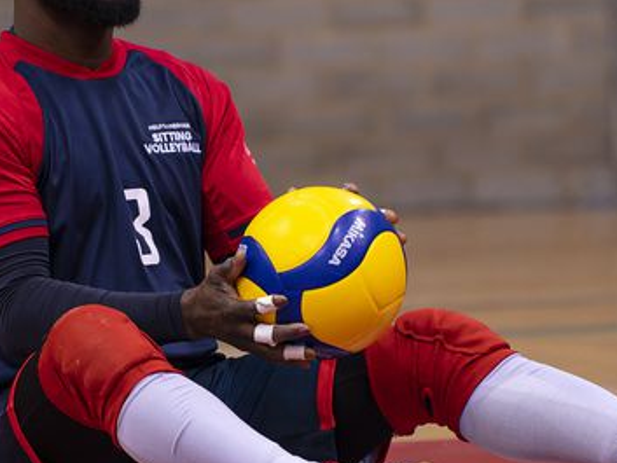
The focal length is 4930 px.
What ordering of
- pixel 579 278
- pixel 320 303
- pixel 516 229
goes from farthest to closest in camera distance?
pixel 516 229 > pixel 579 278 > pixel 320 303

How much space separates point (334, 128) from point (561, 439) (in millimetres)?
17869

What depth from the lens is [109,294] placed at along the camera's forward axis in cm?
805

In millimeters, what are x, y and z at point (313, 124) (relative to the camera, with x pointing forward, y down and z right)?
(25937, -561, 28)

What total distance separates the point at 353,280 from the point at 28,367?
0.56 metres

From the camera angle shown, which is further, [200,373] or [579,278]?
[579,278]

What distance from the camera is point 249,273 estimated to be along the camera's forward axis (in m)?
7.87

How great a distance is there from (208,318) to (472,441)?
771mm

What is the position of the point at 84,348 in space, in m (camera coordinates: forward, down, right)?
(7.67, 0.18, -0.35)

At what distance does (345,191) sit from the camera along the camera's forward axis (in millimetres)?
8266

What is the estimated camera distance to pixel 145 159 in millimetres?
8717

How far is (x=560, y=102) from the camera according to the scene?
26.4m

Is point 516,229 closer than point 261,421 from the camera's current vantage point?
No

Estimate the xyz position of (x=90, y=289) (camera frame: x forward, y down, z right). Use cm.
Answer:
(809, 9, -36)

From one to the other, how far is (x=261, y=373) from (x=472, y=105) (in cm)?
1777

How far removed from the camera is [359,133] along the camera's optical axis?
85.4 ft

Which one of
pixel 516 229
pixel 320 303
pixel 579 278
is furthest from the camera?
pixel 516 229

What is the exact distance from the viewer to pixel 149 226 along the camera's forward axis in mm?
8686

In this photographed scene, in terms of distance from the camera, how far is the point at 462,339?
8.26m

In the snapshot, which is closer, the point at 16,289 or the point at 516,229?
the point at 16,289

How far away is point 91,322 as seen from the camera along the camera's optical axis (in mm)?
7762

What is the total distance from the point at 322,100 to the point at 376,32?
475 mm

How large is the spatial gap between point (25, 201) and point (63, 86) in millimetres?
449
